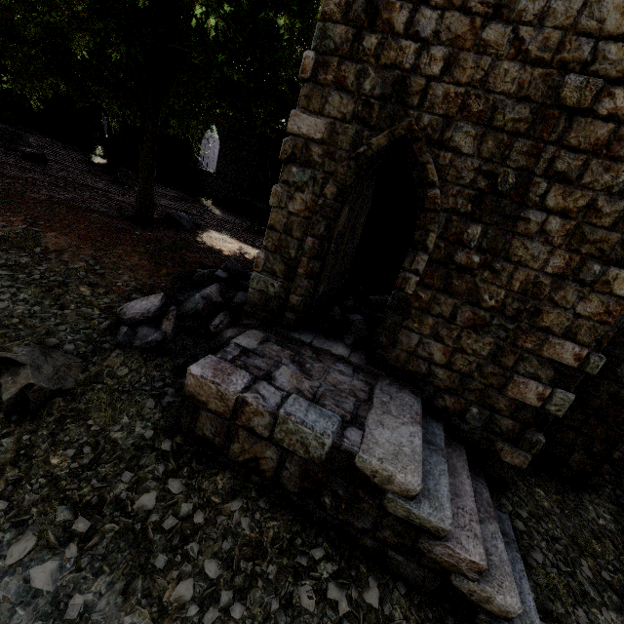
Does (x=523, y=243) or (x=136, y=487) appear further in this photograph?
(x=523, y=243)

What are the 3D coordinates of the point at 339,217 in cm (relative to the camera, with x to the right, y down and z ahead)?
(52, -176, 582)

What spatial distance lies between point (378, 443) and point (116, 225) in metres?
9.58

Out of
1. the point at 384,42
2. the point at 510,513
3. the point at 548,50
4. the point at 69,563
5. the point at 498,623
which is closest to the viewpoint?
the point at 69,563

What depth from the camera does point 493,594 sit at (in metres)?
3.79

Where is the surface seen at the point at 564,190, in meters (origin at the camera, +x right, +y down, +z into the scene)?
(3.63, -1.75, 4.49)

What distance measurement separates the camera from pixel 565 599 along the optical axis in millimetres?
4617

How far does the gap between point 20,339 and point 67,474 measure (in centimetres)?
282

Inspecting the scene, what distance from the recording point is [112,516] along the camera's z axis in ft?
12.5

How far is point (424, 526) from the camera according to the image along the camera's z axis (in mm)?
3838

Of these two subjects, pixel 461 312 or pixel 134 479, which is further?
pixel 461 312

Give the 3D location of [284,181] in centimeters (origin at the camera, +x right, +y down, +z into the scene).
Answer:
(-51, -238, 570)

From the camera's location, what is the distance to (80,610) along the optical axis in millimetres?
3117

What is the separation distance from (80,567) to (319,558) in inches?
107

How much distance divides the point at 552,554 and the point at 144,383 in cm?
738

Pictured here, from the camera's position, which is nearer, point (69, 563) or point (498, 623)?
point (69, 563)

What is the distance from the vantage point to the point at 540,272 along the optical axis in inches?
190

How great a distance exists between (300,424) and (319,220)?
3.51 m

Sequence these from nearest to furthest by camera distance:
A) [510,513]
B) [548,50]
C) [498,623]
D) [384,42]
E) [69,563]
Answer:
[69,563] → [498,623] → [548,50] → [384,42] → [510,513]

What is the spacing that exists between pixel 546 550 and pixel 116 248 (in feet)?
36.6

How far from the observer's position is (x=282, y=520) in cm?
434

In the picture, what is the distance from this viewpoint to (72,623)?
3049mm

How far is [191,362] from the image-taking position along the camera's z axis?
5.97 m
